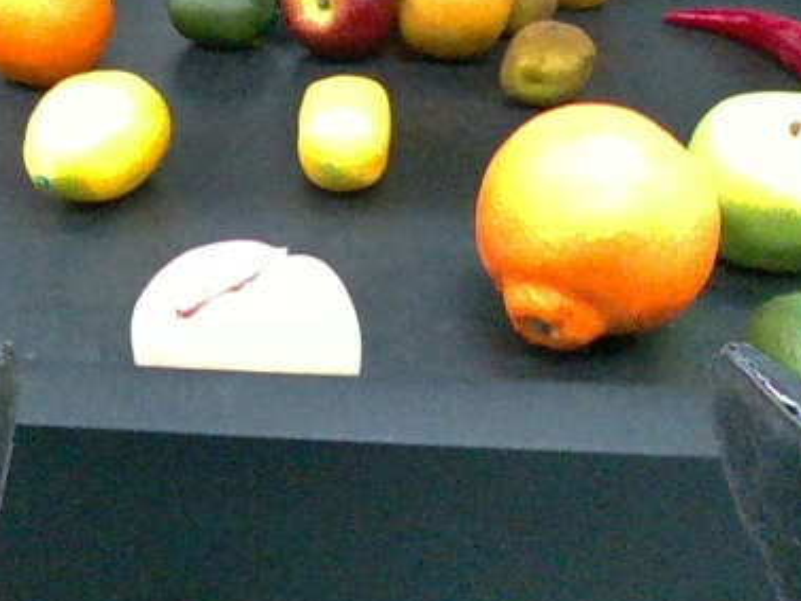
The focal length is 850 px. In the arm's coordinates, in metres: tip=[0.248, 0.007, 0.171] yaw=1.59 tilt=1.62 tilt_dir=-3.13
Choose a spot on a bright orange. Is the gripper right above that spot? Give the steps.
Bright orange: pixel (595, 207)
Going straight down, the gripper lands: below the picture
Error right in the picture ≈ 0.104 m
Error up in the picture ≈ 0.196 m
Picture right, in the arm's axes = (cos(yaw), sin(yaw)) = (cos(1.59), sin(1.59)) = (-0.019, 1.000)
Picture up, in the arm's axes = (-sin(yaw), cos(yaw)) = (-1.000, -0.019)
Move = error right × picture right + error up × picture up = 0.104 × (-0.019, 1.000) + 0.196 × (-1.000, -0.019) = (-0.198, 0.100) m
Goal = tip + move = (0.248, 0.007) + (-0.198, 0.100) = (0.050, 0.107) m
Length of the move = √((-0.198)² + 0.100²) = 0.222 m
Lined up (within 0.02 m)? 0.222 ≥ 0.02, so no
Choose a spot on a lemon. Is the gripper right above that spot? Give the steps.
Lemon: pixel (100, 132)
Going straight down, the gripper lands: below the picture
Error right in the picture ≈ -0.108 m
Error up in the picture ≈ 0.325 m
Picture right, in the arm's axes = (cos(yaw), sin(yaw)) = (cos(1.59), sin(1.59)) = (-0.019, 1.000)
Picture up, in the arm's axes = (-sin(yaw), cos(yaw)) = (-1.000, -0.019)
Move = error right × picture right + error up × picture up = -0.108 × (-0.019, 1.000) + 0.325 × (-1.000, -0.019) = (-0.323, -0.114) m
Goal = tip + move = (0.248, 0.007) + (-0.323, -0.114) = (-0.075, -0.107) m
Length of the move = √((-0.323)² + (-0.114)²) = 0.343 m
Lined up (within 0.02 m)? 0.343 ≥ 0.02, so no
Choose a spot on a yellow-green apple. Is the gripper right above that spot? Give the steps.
Yellow-green apple: pixel (793, 162)
Going straight down, the gripper lands: below the picture
Error right in the picture ≈ 0.210 m
Error up in the picture ≈ 0.251 m
Picture right, in the arm's axes = (cos(yaw), sin(yaw)) = (cos(1.59), sin(1.59)) = (-0.019, 1.000)
Picture up, in the arm's axes = (-sin(yaw), cos(yaw)) = (-1.000, -0.019)
Move = error right × picture right + error up × picture up = 0.210 × (-0.019, 1.000) + 0.251 × (-1.000, -0.019) = (-0.255, 0.205) m
Goal = tip + move = (0.248, 0.007) + (-0.255, 0.205) = (-0.007, 0.212) m
Length of the move = √((-0.255)² + 0.205²) = 0.327 m
Lined up (within 0.02 m)? 0.327 ≥ 0.02, so no
